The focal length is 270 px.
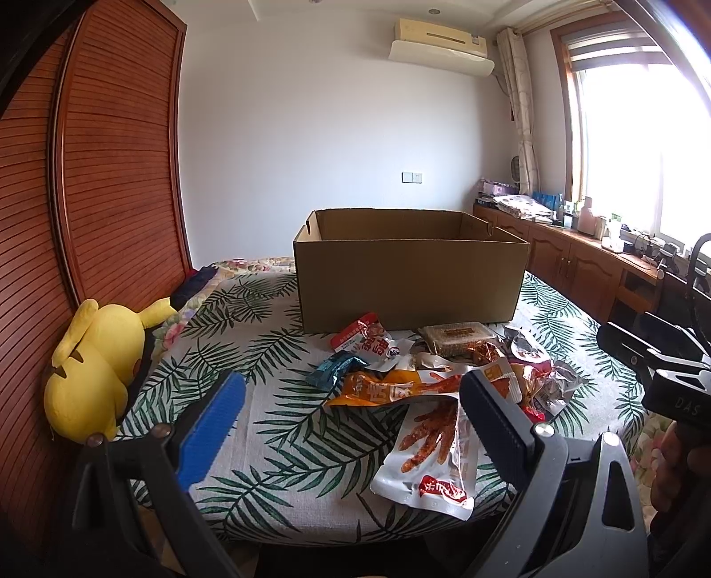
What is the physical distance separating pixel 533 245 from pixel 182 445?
187.2 centimetres

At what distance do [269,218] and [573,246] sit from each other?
2.102 m

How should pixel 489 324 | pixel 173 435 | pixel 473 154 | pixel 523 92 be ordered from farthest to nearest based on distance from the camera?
1. pixel 473 154
2. pixel 523 92
3. pixel 489 324
4. pixel 173 435

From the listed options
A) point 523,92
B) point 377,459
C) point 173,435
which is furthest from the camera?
point 523,92

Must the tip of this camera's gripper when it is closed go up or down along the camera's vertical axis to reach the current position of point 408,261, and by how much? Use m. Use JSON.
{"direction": "up", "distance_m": 0.072}

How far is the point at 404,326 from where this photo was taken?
34.4 cm

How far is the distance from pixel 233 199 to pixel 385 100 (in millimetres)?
1423

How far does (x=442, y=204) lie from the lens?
6.962 ft

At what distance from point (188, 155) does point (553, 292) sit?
7.936ft

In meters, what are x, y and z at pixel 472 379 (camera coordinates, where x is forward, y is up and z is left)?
(0.096, -0.033, -0.046)

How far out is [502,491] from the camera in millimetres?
140

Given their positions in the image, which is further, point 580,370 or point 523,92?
point 523,92

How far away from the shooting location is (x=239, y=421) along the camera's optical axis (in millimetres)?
212

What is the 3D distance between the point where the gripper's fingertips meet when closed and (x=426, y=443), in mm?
102

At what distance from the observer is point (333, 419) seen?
0.222 metres

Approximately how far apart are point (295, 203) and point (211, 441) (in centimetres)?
212.0

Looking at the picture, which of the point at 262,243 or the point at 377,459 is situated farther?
the point at 262,243

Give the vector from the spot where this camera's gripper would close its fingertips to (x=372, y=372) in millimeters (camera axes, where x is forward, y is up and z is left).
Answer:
(139, -44, -19)

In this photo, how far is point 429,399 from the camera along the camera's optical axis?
0.205 metres

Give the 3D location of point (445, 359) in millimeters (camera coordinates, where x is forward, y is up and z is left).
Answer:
(268, -66, -96)

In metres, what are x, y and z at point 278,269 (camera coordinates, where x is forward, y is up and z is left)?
(1.256, 0.121, 0.355)

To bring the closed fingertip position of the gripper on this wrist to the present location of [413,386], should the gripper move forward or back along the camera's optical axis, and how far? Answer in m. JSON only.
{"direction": "forward", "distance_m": 0.088}

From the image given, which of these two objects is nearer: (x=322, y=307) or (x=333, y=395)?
(x=333, y=395)

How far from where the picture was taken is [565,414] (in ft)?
0.628

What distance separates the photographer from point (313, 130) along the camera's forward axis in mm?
1771

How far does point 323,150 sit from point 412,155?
2.280 ft

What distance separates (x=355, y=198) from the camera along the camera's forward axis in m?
2.044
